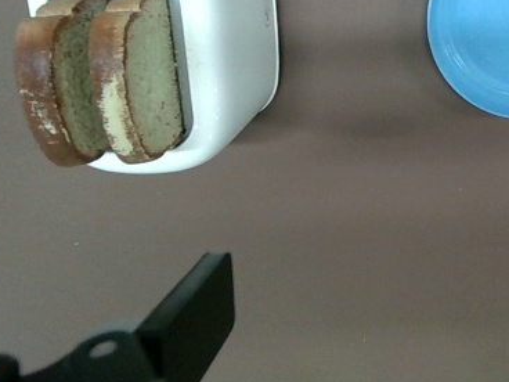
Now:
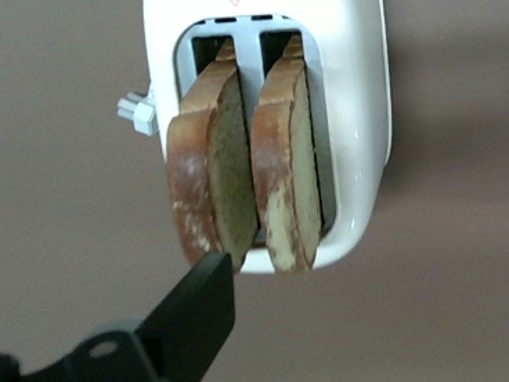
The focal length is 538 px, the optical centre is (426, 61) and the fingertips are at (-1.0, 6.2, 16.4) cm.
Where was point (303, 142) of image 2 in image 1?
[157, 53]
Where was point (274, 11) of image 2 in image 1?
out of view
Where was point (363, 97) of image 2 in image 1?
[221, 20]
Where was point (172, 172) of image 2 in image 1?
[19, 63]
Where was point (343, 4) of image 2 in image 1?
out of view
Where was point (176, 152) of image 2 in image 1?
[23, 47]
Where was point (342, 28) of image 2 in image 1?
out of view
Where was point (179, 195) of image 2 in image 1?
[24, 84]
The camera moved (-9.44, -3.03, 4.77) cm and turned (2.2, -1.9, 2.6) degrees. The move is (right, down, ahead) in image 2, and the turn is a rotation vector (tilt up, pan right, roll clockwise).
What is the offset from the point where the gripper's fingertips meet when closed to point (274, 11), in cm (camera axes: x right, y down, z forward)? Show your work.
Match in image 1: out of view, so can't triangulate
Depth ≈ 31.3 cm
Right of the camera = (x - centre x) × depth / focal length = (274 - 426) × 31.3 / 538 = -8.8 cm
Down from the camera = (y - centre y) × depth / focal length = (11 - 61) × 31.3 / 538 = -2.9 cm
From the fingertips = (right, down, depth) - fingertips = (-8.8, -2.9, 31.3) - (-1.0, 6.2, 16.4) = (-7.8, -9.1, 14.9) cm
Between the fingers? no
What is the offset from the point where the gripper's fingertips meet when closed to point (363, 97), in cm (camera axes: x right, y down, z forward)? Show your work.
Match in image 1: (221, 20)
Lens distortion: small
Without the rotation = (221, 20) rotated by (-2.2, 1.9, -2.6) degrees = (240, 50)
Shift in x = 240 - 363 = -123 px
Pixels from centre = 240 - 426 = -186 px
Depth = (focal length × move right - pixels from centre × move ahead) / shift = (538 × (-9.44) - (-186) × 4.77) / (-123) = (-5078.72 - (-887.22)) / (-123) = -4191.5 / (-123) = 34.1 cm
Right of the camera = (x - centre x) × depth / focal length = (363 - 426) × 34.1 / 538 = -4.0 cm
Down from the camera = (y - centre y) × depth / focal length = (97 - 61) × 34.1 / 538 = 2.3 cm
From the fingertips = (right, down, depth) - fingertips = (-4.0, 2.3, 34.1) - (-1.0, 6.2, 16.4) = (-3.0, -3.9, 17.7) cm
Between the fingers? no
